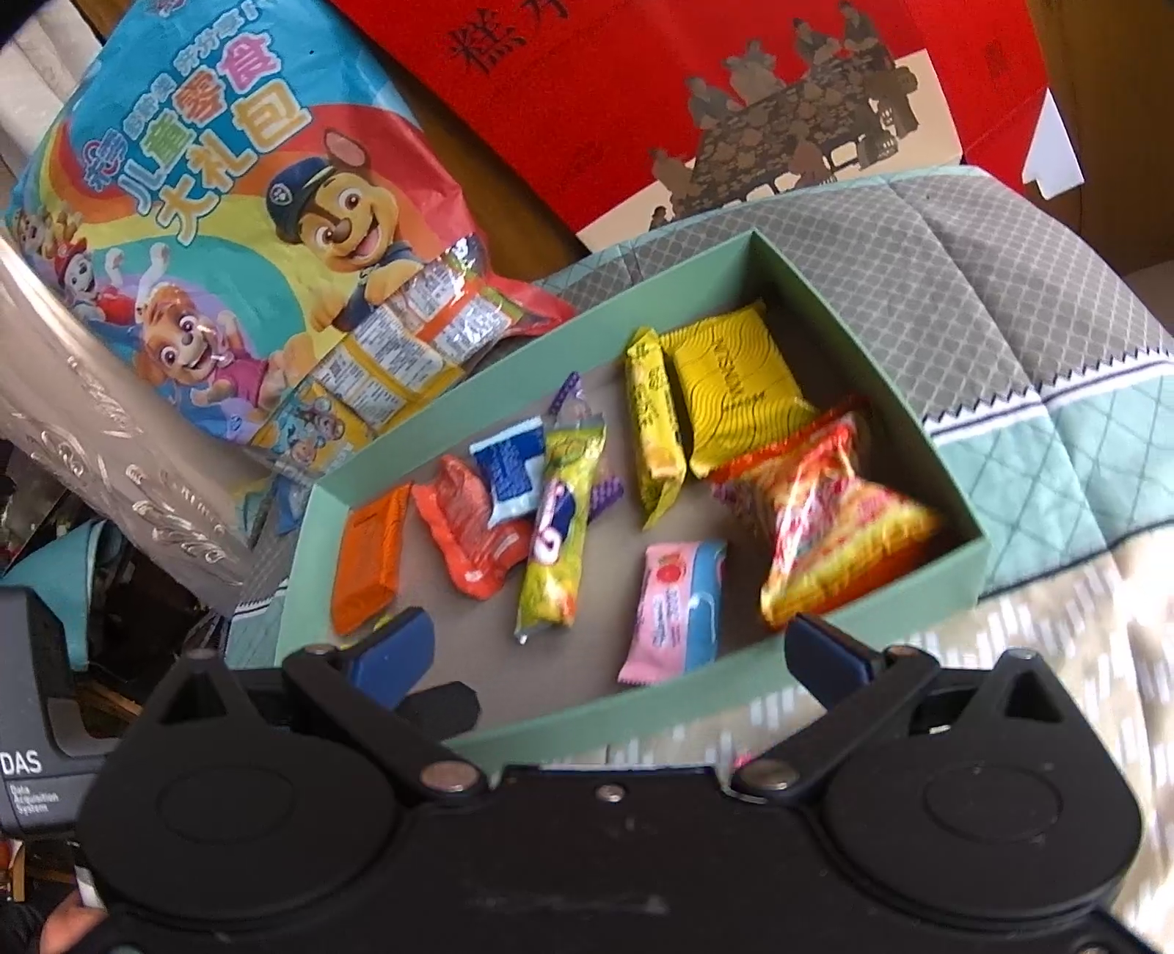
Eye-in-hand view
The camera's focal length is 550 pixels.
<question>Would the NumPy slice img[:, :img.shape[1] // 2] include the part of the big cartoon snack bag located at (234, 187)?</question>
<answer>yes</answer>
<question>If this photo were rotated 180 degrees, which would then sit nearer the top edge, the pink packet located at (679, 614) or the yellow-green packet located at (654, 415)?</question>
<answer>the pink packet</answer>
<question>Ignoring the half of the frame that the part of the big cartoon snack bag located at (234, 187) is in, which half remains to look at, right or left?</question>
<answer>right</answer>
